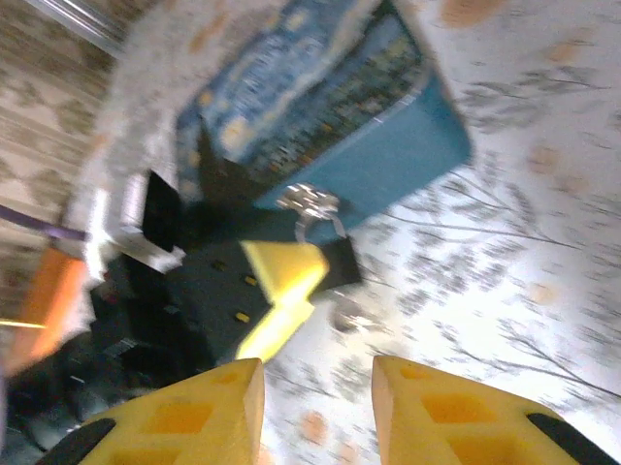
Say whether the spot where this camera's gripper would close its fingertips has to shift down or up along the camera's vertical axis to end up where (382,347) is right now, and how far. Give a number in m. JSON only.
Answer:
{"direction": "down", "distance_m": 0.029}

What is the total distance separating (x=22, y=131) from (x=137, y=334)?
67.7 centimetres

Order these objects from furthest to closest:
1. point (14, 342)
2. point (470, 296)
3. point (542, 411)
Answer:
point (14, 342) → point (470, 296) → point (542, 411)

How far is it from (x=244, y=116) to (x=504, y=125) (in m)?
0.15

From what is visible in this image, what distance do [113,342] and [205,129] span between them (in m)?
0.15

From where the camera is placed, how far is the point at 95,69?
2.398 feet

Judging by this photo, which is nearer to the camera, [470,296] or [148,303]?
[148,303]

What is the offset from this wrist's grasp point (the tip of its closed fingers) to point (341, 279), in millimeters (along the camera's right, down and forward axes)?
(13, -12, 98)

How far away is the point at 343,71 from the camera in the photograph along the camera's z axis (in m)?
0.18

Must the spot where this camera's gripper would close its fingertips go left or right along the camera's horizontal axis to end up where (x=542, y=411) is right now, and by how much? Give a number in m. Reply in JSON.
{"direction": "right", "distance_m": 0.038}

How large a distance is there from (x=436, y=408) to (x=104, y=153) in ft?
2.12

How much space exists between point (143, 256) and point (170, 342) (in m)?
0.07

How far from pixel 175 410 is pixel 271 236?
15.6 cm

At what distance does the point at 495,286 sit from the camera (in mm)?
185

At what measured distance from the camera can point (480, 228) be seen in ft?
0.65

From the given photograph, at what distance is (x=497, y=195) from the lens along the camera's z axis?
0.648 feet

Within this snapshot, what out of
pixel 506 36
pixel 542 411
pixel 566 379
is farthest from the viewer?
pixel 506 36

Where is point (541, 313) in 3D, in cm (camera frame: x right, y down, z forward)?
(10.4, 3.7, 17.0)

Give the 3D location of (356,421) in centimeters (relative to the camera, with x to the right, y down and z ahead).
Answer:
(2.4, 10.5, 20.9)

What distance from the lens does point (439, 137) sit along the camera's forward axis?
0.18 m

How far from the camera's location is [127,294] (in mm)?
162

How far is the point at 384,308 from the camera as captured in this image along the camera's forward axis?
218 mm

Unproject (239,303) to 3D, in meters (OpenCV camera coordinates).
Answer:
(-0.034, 0.032, 0.172)

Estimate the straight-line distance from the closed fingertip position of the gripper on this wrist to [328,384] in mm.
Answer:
145

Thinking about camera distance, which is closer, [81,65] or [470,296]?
[470,296]

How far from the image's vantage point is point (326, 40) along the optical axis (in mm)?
200
